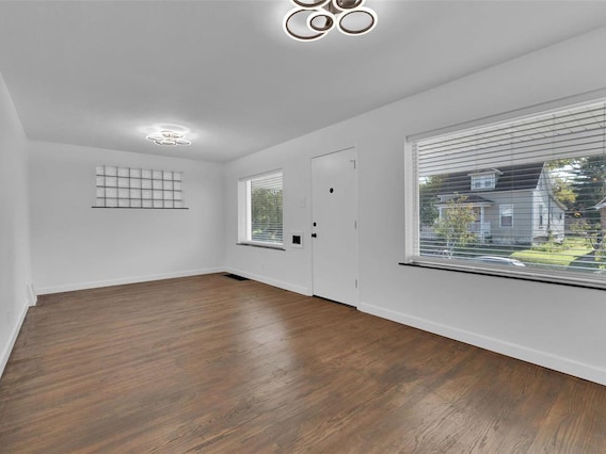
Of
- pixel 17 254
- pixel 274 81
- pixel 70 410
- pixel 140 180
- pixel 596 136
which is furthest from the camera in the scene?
pixel 140 180

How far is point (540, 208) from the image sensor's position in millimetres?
2441

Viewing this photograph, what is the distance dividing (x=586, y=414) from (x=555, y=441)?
0.41 metres

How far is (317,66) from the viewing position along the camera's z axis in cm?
256

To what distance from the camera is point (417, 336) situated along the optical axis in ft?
9.73

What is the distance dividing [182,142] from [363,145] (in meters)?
2.61

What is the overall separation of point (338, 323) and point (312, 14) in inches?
110

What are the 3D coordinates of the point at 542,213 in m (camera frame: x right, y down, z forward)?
(1.88, -0.10, 2.43)

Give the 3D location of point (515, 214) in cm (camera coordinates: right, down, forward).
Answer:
(177, -10, 258)

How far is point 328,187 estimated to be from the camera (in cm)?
430

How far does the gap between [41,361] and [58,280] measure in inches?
116

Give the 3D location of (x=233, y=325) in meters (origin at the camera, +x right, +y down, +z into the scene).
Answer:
(-0.75, 1.06, 3.32)

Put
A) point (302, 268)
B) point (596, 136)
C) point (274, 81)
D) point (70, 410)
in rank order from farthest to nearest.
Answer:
point (302, 268) → point (274, 81) → point (596, 136) → point (70, 410)

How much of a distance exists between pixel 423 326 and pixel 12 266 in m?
4.03

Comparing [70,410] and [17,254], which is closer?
[70,410]

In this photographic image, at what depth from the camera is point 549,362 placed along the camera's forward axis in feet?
7.60

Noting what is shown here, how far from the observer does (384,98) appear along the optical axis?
3236mm

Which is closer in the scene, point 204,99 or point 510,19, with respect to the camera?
point 510,19

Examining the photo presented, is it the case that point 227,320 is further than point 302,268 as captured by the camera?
No

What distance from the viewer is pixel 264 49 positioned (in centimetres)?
230

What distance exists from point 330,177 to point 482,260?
2153 millimetres

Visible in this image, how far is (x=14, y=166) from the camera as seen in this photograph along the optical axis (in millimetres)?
3325

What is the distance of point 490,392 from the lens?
80.0 inches
